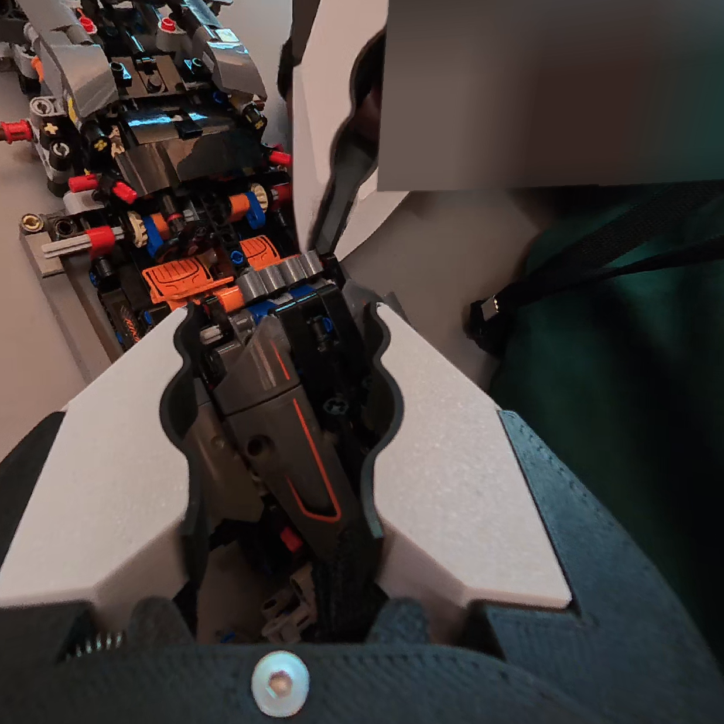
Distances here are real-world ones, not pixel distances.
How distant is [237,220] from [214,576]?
13.4 centimetres

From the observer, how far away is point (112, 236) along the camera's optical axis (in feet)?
0.478

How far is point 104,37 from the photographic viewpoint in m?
0.156

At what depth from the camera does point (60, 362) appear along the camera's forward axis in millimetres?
153

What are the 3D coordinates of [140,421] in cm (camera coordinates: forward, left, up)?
(8.3, 4.2, -1.1)

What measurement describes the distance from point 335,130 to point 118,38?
0.290 feet

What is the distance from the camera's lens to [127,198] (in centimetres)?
14.3

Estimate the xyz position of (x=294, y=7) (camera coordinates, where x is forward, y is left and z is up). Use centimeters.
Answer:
(16.1, 2.5, 12.3)

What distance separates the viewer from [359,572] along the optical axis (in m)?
0.131

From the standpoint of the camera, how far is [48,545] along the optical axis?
2.38 inches

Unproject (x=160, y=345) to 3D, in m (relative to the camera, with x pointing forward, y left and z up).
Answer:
(0.104, 0.048, 0.004)

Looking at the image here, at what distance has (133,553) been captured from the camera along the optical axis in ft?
0.201

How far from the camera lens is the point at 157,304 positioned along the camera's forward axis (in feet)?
0.506

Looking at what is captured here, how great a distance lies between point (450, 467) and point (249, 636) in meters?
0.131

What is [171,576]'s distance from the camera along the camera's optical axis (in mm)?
67

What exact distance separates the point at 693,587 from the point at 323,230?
0.179 metres
